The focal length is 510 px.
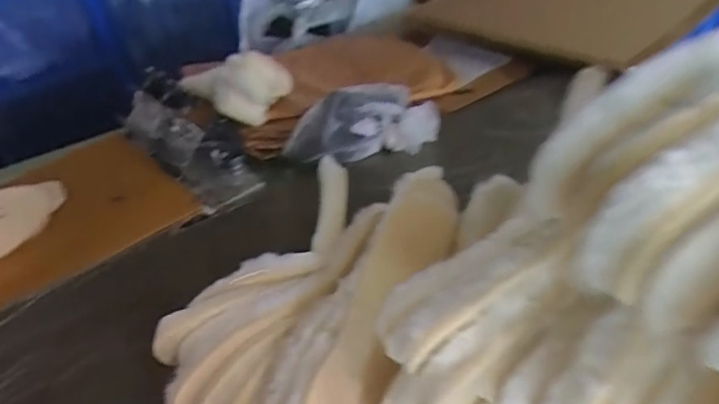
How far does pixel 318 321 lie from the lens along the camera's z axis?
0.438 m

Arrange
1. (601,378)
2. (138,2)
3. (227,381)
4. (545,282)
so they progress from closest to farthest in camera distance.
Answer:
(601,378) < (545,282) < (227,381) < (138,2)

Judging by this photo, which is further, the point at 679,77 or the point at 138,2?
the point at 138,2

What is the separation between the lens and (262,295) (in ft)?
1.577

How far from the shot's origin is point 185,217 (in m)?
0.743

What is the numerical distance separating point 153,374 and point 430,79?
0.682 m

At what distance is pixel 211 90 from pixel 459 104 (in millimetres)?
425

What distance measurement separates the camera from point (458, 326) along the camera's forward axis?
0.296 meters

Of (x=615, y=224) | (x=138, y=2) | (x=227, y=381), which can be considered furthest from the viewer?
(x=138, y=2)

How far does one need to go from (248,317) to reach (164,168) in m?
0.418

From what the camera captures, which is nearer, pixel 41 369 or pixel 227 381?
pixel 227 381

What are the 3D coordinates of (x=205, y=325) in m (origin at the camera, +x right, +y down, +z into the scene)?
(-0.142, 0.114, 0.472)

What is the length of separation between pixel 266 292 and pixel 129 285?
1.110ft

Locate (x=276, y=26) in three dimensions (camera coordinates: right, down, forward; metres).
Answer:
(-0.246, -0.523, 1.524)

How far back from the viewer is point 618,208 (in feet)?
0.627

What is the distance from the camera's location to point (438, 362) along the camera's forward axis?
295mm

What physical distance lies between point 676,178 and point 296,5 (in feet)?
4.328

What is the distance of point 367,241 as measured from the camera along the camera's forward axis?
1.642ft

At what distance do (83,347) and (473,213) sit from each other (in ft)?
1.460

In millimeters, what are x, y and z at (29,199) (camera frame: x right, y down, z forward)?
(-465, -4, 722)

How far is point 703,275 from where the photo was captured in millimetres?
176

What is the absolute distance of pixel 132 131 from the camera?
2.899ft

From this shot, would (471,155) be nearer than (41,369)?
No
